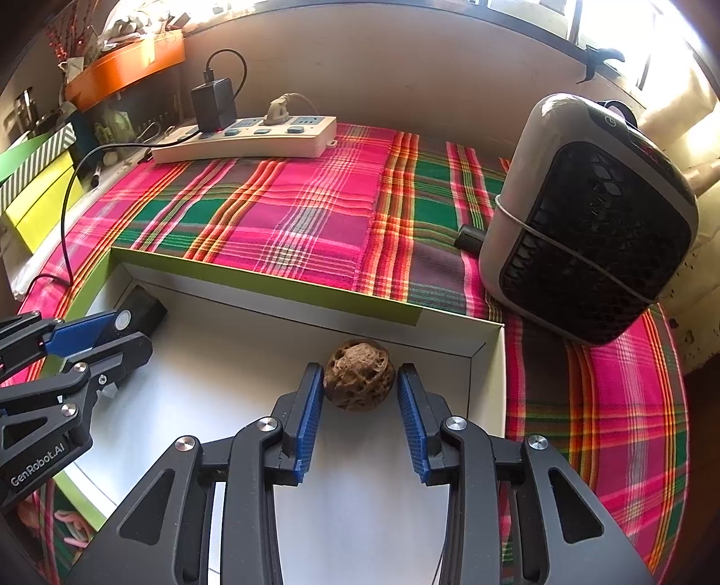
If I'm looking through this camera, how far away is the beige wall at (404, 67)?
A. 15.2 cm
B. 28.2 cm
B.
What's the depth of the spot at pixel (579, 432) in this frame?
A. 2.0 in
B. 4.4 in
B.
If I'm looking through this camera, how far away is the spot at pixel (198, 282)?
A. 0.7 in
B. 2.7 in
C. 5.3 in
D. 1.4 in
C.
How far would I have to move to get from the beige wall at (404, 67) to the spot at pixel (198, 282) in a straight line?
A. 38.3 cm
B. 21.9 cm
A.
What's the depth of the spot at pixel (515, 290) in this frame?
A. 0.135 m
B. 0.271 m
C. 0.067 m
A.
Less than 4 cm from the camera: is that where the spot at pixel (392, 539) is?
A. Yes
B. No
B.
